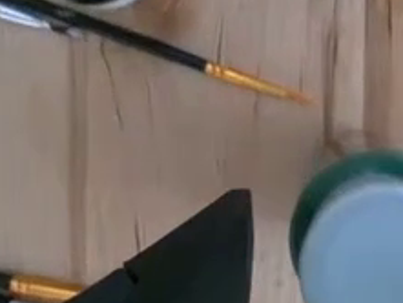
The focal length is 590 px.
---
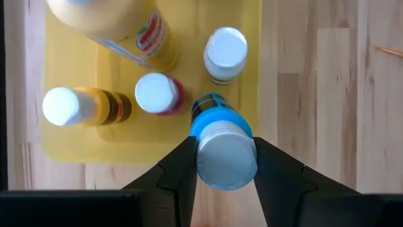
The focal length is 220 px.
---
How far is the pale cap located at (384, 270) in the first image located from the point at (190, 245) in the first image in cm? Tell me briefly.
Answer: About 3.8 centimetres apart.
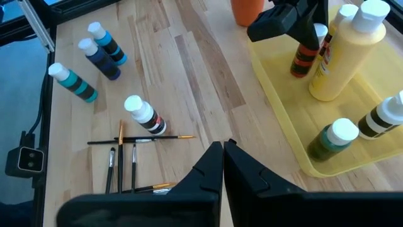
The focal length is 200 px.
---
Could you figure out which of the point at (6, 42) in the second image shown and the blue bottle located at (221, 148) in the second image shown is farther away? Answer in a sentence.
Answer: It's the point at (6, 42) in the second image shown.
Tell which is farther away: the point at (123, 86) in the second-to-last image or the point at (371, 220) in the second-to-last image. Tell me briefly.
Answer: the point at (123, 86) in the second-to-last image
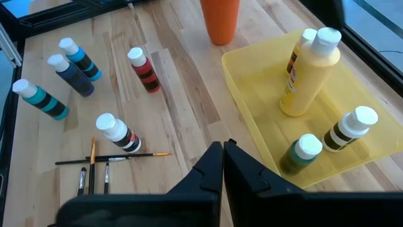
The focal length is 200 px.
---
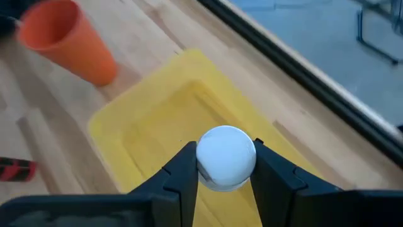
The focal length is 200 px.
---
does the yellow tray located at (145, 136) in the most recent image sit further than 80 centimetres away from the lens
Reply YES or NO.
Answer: NO
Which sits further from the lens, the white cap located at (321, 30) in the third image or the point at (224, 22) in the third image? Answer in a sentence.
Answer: The point at (224, 22) in the third image is farther.
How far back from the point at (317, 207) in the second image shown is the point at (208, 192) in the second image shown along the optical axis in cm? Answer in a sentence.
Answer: The point at (208, 192) in the second image shown is 19.3 centimetres farther back.
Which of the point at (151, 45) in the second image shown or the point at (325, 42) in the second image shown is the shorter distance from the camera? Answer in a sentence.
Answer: The nearer one is the point at (151, 45) in the second image shown.
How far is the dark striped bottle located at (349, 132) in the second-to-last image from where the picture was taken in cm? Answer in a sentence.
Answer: It's 27.5 centimetres away.
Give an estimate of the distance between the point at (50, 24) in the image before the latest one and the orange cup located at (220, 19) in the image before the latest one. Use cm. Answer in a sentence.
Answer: I'd say 49.7 centimetres.
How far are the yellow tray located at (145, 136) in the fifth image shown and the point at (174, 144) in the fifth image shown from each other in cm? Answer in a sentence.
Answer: The distance is about 5.0 centimetres.
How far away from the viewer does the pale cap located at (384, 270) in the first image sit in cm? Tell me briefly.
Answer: Depth: 9.9 centimetres.
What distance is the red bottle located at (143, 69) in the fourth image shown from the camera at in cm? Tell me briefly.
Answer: About 37.3 centimetres from the camera.
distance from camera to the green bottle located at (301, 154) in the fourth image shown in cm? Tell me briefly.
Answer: 25.0 centimetres, roughly.
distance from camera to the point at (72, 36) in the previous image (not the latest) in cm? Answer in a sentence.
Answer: It's 55.6 centimetres away.
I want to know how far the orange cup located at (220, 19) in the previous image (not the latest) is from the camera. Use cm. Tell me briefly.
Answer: Maybe 40.7 centimetres.
